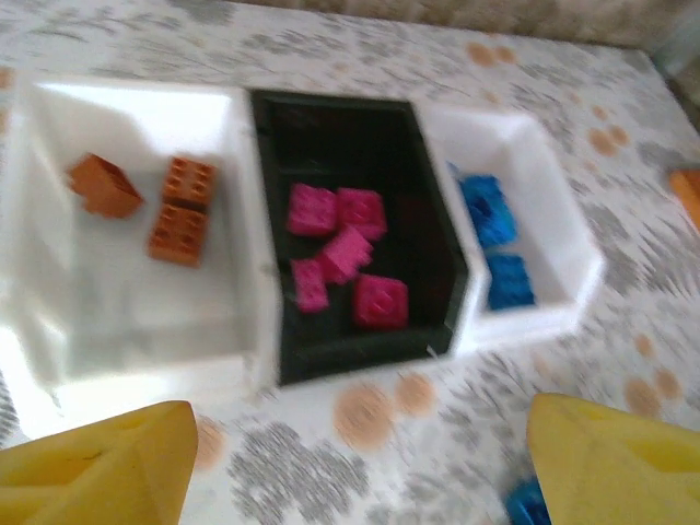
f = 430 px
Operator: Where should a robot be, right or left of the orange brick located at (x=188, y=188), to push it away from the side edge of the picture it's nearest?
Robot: left
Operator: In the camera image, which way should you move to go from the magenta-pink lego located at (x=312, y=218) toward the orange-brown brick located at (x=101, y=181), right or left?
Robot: left
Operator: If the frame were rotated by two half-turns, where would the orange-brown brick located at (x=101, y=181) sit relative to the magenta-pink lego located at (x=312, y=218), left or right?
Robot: left
